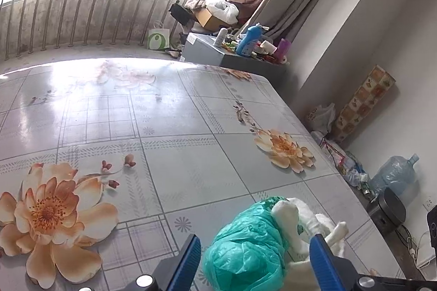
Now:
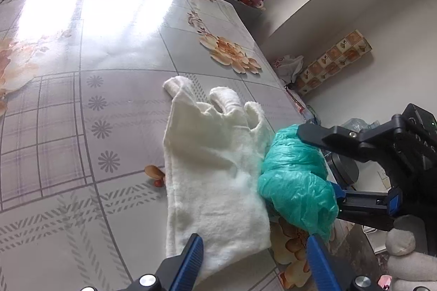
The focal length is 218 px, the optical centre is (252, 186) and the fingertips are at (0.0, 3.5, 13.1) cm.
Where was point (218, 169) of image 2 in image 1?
[311, 289]
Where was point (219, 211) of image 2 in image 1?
out of view
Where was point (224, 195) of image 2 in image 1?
out of view
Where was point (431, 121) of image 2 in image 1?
out of view
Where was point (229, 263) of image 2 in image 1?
out of view
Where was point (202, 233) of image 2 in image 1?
out of view
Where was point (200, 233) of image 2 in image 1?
out of view
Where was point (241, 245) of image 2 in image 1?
out of view
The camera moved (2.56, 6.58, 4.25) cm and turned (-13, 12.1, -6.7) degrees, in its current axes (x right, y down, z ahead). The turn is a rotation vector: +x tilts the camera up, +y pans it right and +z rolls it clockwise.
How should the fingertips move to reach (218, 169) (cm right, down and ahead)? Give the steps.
In image 1: (311, 289)
Lens distortion: too large to triangulate
Depth ≈ 15.4 cm
Right of the camera = (x − centre x) × depth / focal length = (218 − 252) × 15.4 / 218 = -2.4 cm
Down from the camera = (y − centre y) × depth / focal length = (169 − 186) × 15.4 / 218 = -1.2 cm
From the fingertips = (right, down, depth) − fingertips = (-2.4, -1.2, 15.4) − (0.0, 3.5, 13.1) = (-2.4, -4.7, 2.3) cm
Is that point where the fingertips would close? no
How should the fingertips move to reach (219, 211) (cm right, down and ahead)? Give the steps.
In image 1: out of view, so can't triangulate
Depth ≈ 13.9 cm
Right of the camera = (x − centre x) × depth / focal length = (219 − 252) × 13.9 / 218 = -2.1 cm
Down from the camera = (y − centre y) × depth / focal length = (211 − 186) × 13.9 / 218 = 1.6 cm
From the fingertips = (right, down, depth) − fingertips = (-2.1, 1.6, 13.9) − (0.0, 3.5, 13.1) = (-2.1, -1.9, 0.8) cm
Is that point where the fingertips would close? maybe
